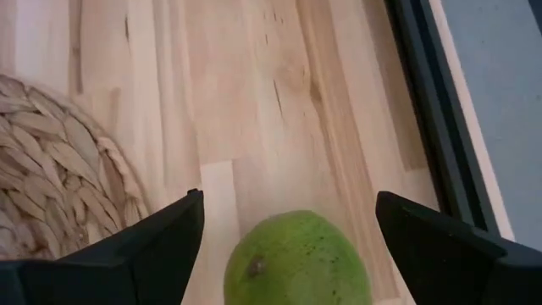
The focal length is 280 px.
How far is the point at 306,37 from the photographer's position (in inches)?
8.32

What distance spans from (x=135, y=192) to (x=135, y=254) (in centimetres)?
14.5

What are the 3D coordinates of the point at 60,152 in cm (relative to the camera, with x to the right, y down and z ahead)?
(-14.8, -0.1, 19.2)

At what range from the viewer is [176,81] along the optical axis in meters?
0.209

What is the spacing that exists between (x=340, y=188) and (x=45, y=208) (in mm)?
201

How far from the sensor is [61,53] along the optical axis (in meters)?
0.217

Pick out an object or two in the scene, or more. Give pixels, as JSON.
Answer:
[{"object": "green apple", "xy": [298, 260]}]

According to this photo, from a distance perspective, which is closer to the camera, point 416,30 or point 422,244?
point 422,244

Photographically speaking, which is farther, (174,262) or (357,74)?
(357,74)

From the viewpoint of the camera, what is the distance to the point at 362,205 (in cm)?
18.6

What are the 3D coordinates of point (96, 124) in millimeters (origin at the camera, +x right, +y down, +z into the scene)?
(-129, -22, 204)

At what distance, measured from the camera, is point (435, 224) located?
0.075 m

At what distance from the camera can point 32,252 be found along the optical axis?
0.179 m

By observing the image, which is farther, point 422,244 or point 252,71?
point 252,71

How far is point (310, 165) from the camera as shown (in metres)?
0.192

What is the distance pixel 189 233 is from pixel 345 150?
135 mm

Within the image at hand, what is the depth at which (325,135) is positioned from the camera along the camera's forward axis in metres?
0.196

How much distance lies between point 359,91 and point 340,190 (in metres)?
0.074
